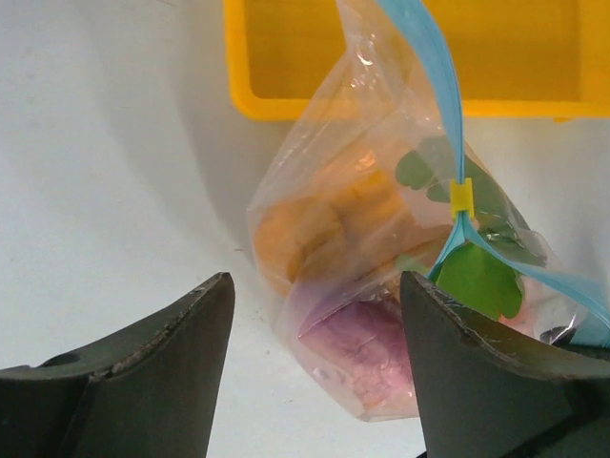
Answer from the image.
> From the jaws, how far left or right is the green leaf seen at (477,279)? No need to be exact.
62mm to the right
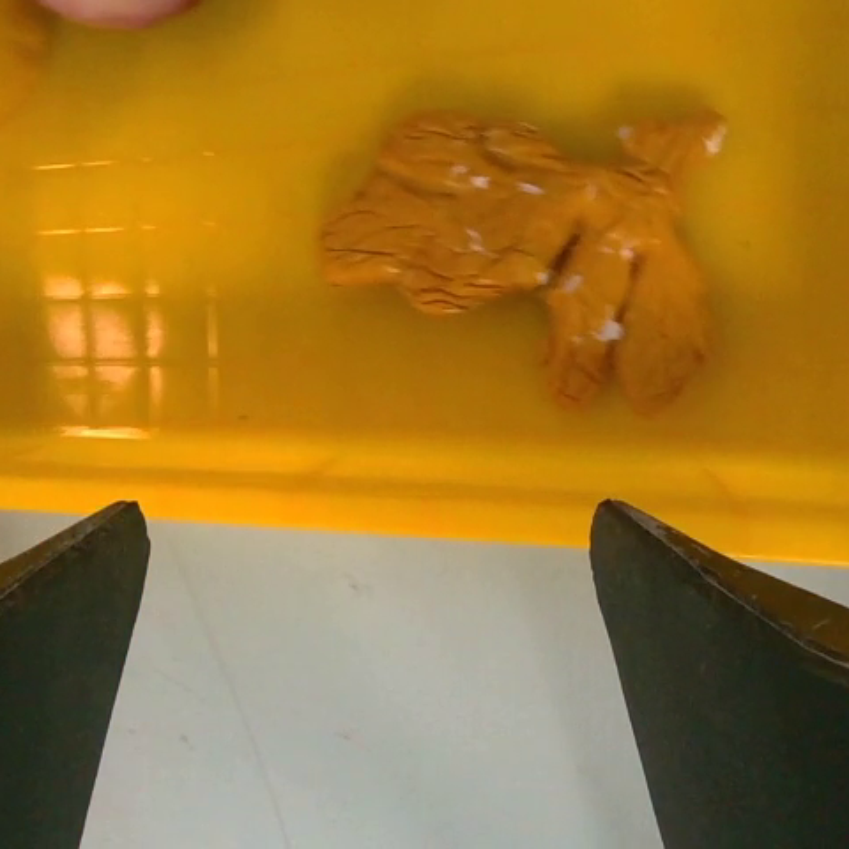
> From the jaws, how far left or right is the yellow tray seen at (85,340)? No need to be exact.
115mm to the left
